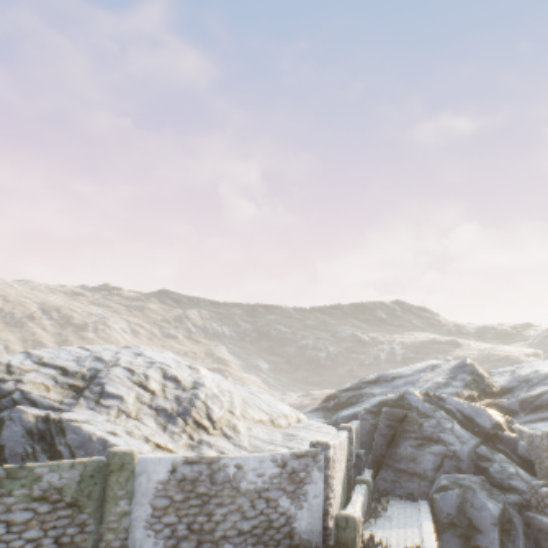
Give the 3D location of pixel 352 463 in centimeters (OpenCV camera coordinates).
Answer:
(340, 803, 2168)

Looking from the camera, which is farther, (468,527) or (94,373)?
(94,373)

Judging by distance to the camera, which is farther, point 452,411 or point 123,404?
point 452,411

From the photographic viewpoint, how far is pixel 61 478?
540 inches

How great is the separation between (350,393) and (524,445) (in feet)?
45.6

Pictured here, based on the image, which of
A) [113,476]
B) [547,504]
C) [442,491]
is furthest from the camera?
[442,491]

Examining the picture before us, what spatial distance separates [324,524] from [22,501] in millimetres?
8145

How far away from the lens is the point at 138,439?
58.3 ft

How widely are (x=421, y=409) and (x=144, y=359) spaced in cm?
1411

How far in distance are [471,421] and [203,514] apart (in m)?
15.0

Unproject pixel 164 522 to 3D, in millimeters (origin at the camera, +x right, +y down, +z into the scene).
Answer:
(-2771, 6609, 14337)

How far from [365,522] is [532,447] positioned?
31.1 feet

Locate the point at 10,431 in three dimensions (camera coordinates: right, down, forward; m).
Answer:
(-7.59, 4.69, 16.63)

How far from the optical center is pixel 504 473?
2165 cm

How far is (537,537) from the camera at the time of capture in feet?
64.1

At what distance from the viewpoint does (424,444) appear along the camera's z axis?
76.9 ft

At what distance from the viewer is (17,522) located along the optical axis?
1328 centimetres

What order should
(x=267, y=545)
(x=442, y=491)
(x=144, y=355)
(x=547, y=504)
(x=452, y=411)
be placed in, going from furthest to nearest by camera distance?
(x=144, y=355)
(x=452, y=411)
(x=442, y=491)
(x=547, y=504)
(x=267, y=545)

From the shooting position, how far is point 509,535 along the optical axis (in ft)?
64.7

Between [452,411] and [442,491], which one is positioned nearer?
[442,491]

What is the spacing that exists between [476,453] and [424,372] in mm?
10994

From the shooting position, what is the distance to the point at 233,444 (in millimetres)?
21456

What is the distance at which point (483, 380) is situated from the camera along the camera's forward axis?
32356mm
